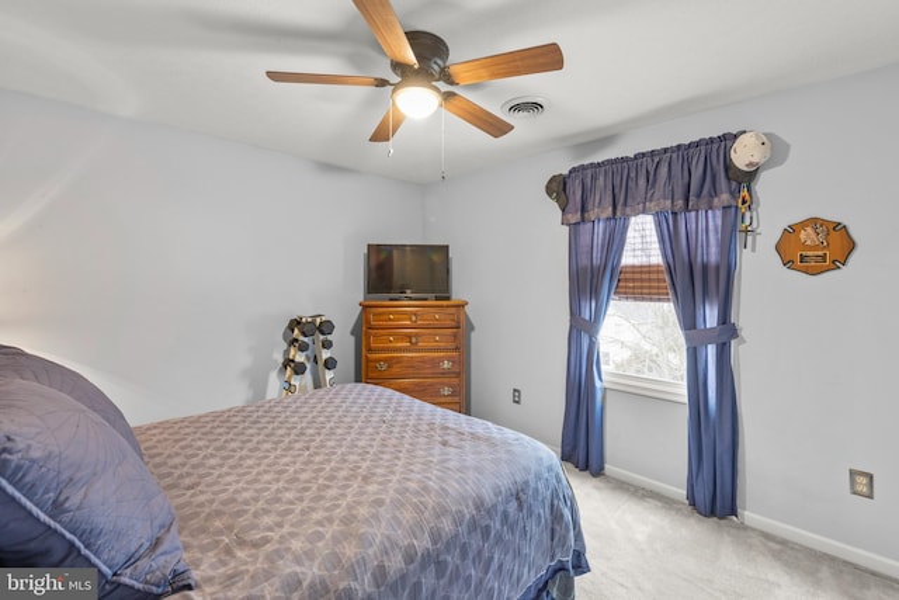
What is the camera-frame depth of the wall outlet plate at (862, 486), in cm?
202.5
